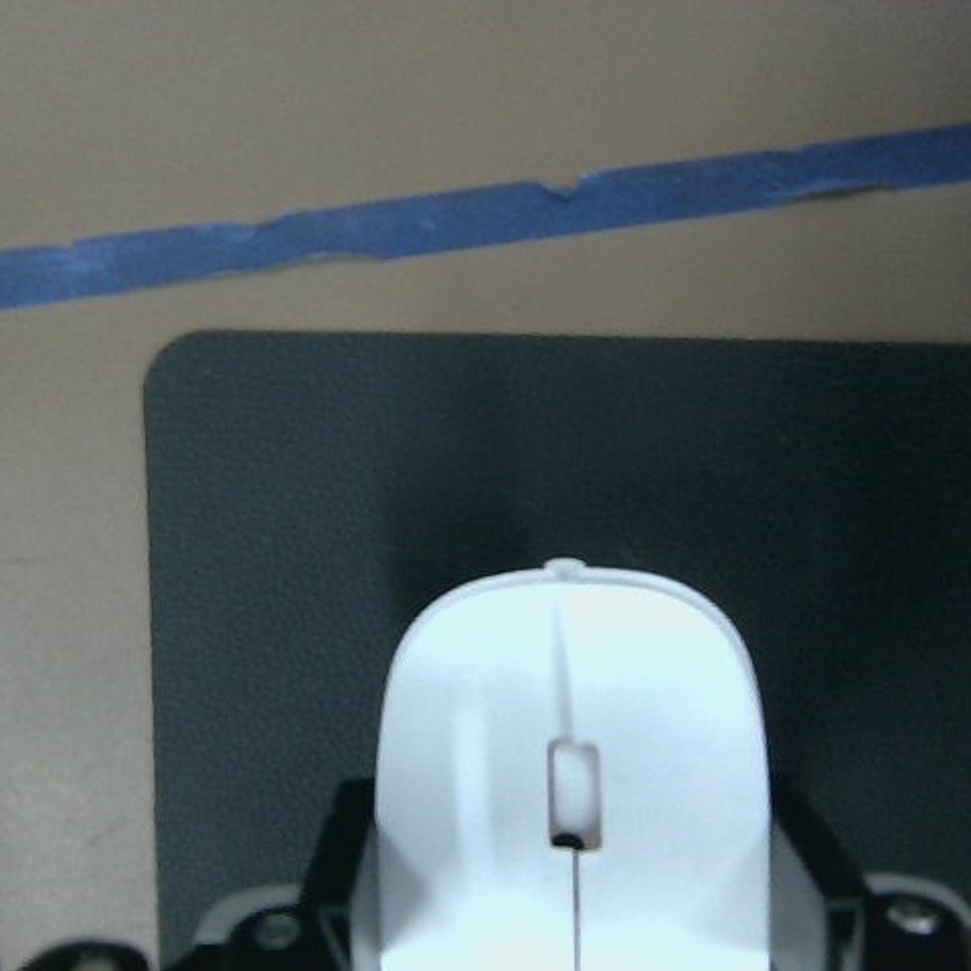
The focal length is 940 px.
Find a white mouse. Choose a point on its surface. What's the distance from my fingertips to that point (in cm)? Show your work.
Where the fingertips would meet: at (562, 824), depth ≈ 16.0 cm
White mouse: at (573, 763), depth ≈ 13.4 cm
Forward = object depth - fingertip depth = 13.4 - 16.0 = -2.6 cm
Right of the fingertips ≈ 0.0 cm
Down from the fingertips ≈ -1.8 cm
Distance = √(forward² + right² + down²) = √((-2.6)² + 0.0² + (-1.8)²) = 3.2 cm
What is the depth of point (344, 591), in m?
0.17
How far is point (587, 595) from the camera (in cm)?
13.5
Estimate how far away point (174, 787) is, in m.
0.17
